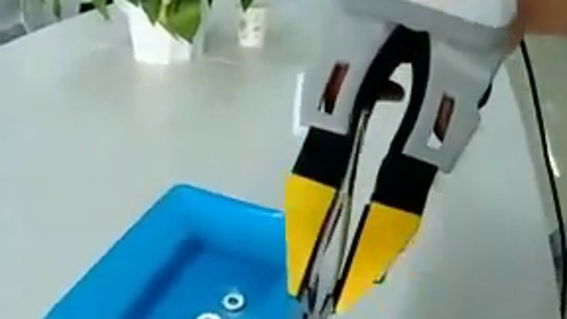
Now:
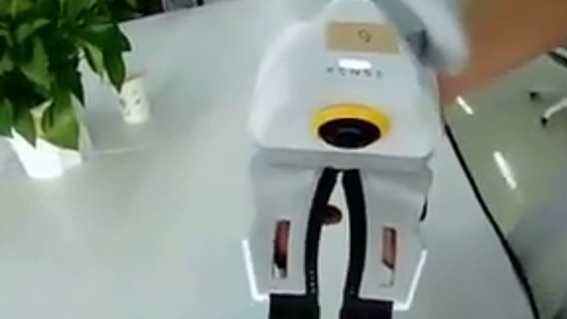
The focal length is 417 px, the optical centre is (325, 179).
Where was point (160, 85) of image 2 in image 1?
[278, 27]
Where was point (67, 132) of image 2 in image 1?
[187, 23]
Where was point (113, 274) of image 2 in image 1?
[184, 146]
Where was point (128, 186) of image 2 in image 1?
[225, 89]
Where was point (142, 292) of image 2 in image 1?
[205, 166]
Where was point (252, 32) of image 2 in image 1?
hidden
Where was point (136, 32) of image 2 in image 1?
out of view
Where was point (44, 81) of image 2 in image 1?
out of view
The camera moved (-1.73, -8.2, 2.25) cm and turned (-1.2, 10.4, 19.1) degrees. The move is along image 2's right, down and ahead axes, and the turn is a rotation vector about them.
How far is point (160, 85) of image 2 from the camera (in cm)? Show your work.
Same point in image 1: (278, 27)
Lens distortion: too large to triangulate
Depth ~ 84.4 cm
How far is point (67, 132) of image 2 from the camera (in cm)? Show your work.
Same point in image 1: (187, 23)
Lens distortion: too large to triangulate
Depth ~ 49.3 cm
